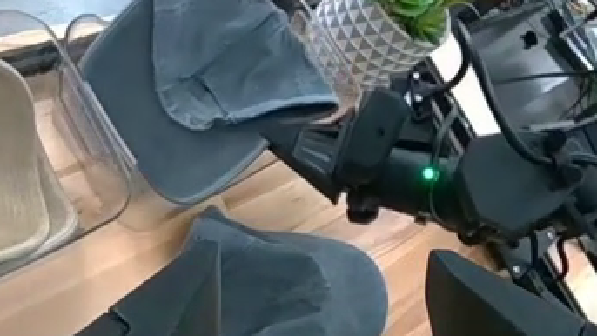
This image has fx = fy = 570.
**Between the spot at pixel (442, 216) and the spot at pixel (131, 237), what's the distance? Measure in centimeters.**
~26.8 cm

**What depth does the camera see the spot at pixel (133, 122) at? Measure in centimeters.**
I'd say 49.8 cm.

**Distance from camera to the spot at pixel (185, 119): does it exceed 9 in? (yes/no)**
yes

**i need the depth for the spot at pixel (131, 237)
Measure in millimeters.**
Close to 497 mm.

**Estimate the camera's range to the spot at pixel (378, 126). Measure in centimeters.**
Estimated at 38.9 cm.

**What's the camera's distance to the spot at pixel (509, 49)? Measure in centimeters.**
I'd say 260.1 cm.

